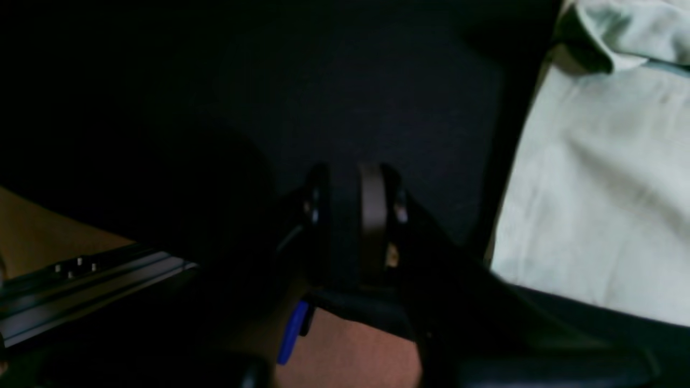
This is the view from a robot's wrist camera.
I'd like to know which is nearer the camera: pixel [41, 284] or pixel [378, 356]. pixel [41, 284]
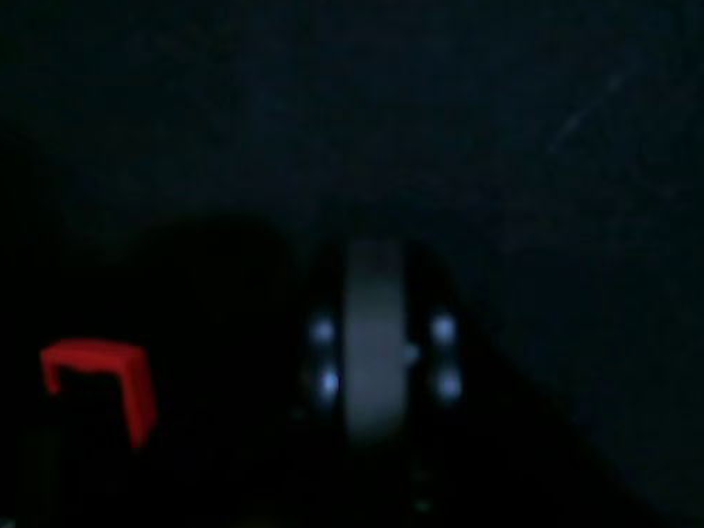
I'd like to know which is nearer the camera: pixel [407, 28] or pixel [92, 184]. pixel [407, 28]
